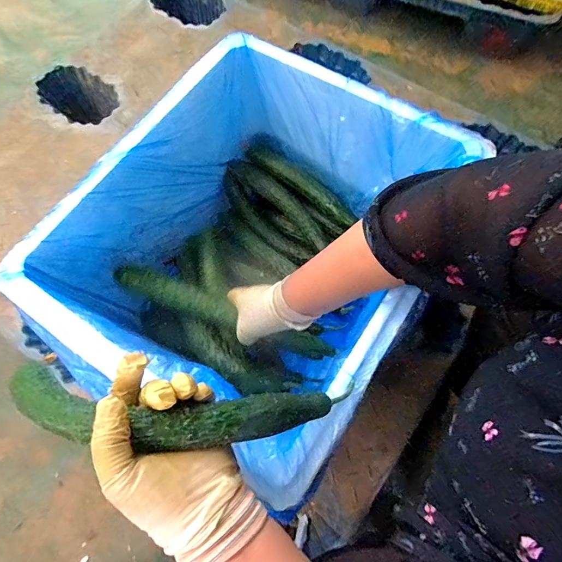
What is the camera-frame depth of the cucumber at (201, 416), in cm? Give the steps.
Edge pixels: (8, 385), (331, 409)
Real span across the view ≈ 25.4 cm
Span in the image = √((331 − 8)² + (409 − 385)²) = 324 px
Focal length ≈ 370 px
Distance = focal length × real span ÷ span in the image = 370 × 25.4 ÷ 324 = 29.0 cm
